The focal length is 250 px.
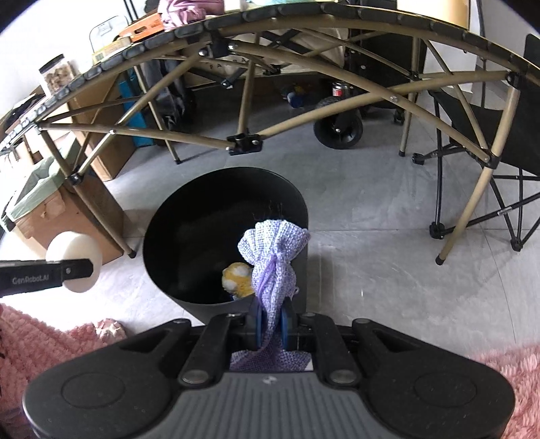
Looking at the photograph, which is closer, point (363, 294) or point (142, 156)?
point (363, 294)

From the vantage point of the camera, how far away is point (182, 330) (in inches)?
3.10

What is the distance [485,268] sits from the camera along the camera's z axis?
0.474 metres

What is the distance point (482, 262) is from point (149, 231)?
744mm

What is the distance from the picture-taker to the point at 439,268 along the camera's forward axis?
50.4cm

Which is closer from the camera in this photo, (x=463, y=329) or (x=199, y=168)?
(x=463, y=329)

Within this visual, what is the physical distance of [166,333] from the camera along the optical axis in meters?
0.077

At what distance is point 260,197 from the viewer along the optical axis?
0.396 meters

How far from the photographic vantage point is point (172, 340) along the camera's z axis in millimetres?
72

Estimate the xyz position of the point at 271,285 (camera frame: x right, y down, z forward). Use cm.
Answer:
(0.0, 2.0, 12.3)

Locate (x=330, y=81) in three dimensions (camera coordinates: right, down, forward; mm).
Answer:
(282, -770, 990)

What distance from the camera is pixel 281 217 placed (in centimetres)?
40.0

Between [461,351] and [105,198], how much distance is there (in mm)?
1045

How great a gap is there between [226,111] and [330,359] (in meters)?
1.275

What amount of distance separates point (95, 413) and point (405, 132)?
882 millimetres

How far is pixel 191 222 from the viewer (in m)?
0.400

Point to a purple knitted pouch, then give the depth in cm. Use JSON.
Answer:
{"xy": [273, 256], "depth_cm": 13.2}

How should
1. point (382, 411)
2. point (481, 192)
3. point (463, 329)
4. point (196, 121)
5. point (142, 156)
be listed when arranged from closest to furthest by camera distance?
point (382, 411) < point (481, 192) < point (463, 329) < point (142, 156) < point (196, 121)

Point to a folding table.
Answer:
(303,20)
